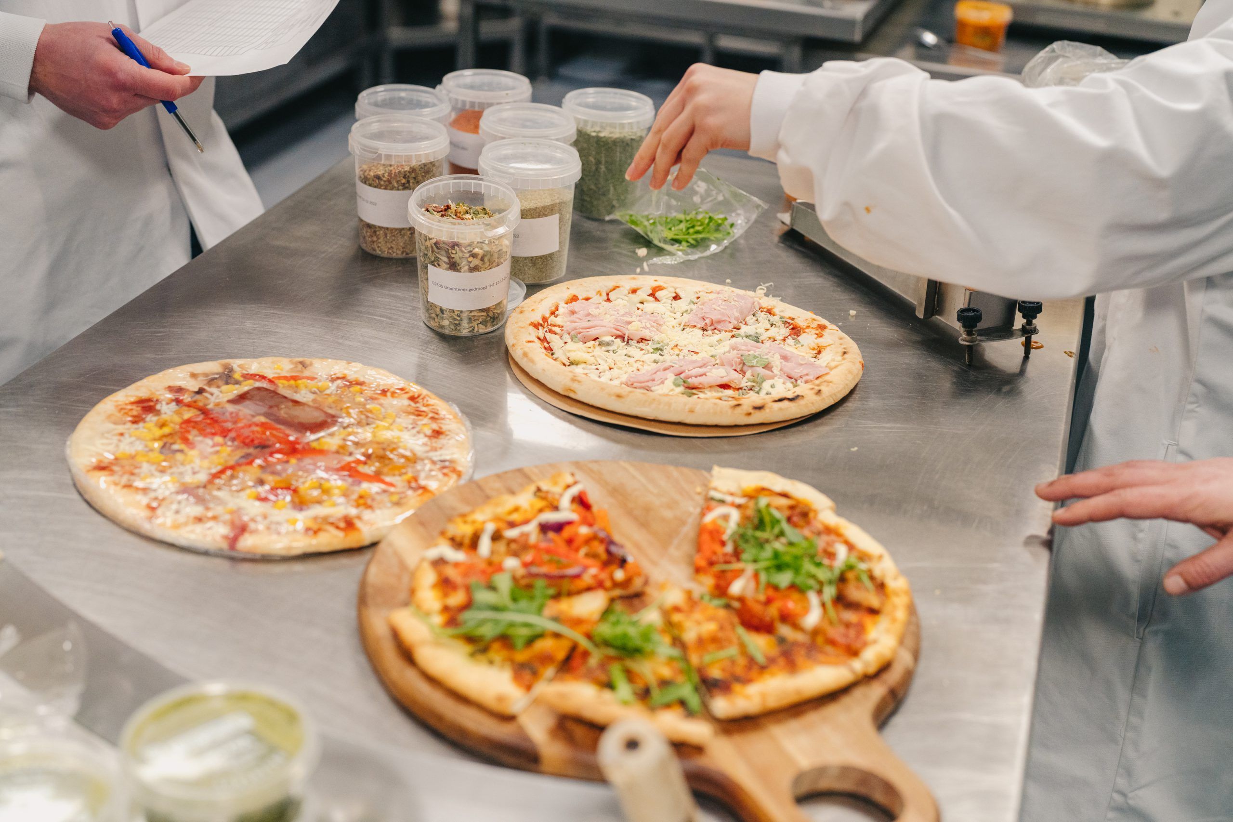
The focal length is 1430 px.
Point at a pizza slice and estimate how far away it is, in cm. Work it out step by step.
Pixel: (786, 596)
Edge pixels: (754, 473), (810, 697)
Apparent size = sqrt((810 - 754)^2 + (697 - 473)^2) = 231 px
True size ≈ 13.3 cm
Distance = focal length * true size / apparent size = 1430 * 13.3 / 231 = 82.3 cm
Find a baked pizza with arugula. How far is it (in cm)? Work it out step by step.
Pixel: (641, 634)
Edge pixels: (390, 616), (908, 601)
Apparent size = sqrt((908 - 390)^2 + (616 - 601)^2) = 518 px
True size ≈ 29.2 cm
Distance = focal length * true size / apparent size = 1430 * 29.2 / 518 = 80.6 cm
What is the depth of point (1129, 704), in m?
1.00
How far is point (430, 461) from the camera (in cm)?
93.1
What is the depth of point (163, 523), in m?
0.85
